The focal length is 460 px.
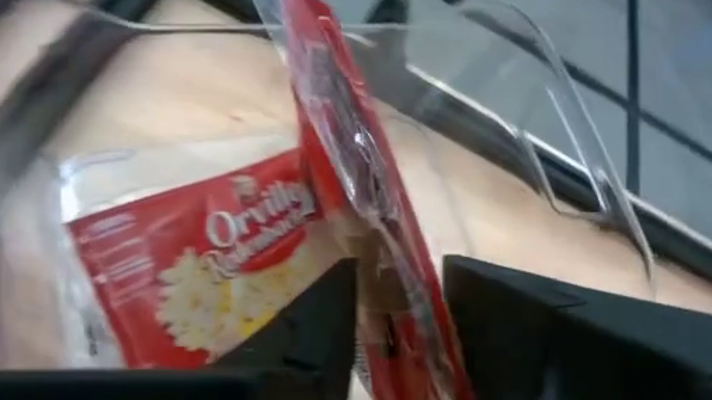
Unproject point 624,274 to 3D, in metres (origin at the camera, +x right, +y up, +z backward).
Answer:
(0.216, -0.060, -0.364)

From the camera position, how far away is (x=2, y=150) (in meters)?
0.21

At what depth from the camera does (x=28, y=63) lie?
0.23m

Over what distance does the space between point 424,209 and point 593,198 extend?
0.15 meters

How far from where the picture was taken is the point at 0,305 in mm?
195

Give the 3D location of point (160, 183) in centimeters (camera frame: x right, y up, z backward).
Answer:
(-10.3, 0.9, -24.1)

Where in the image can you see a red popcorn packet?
[340,125]

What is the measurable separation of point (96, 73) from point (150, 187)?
0.238 ft

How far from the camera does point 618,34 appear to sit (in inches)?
77.17

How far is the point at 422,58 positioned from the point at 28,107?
248 mm

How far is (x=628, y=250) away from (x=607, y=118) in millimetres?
1551

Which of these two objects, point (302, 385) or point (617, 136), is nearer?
point (302, 385)

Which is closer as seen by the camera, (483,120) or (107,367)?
(107,367)

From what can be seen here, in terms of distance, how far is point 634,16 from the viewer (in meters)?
2.03

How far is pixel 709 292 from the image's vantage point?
39.5 centimetres

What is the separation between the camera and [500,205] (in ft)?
1.10

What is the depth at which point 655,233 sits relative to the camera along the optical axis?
0.37 meters

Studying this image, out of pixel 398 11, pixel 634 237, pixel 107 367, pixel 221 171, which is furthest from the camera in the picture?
pixel 634 237
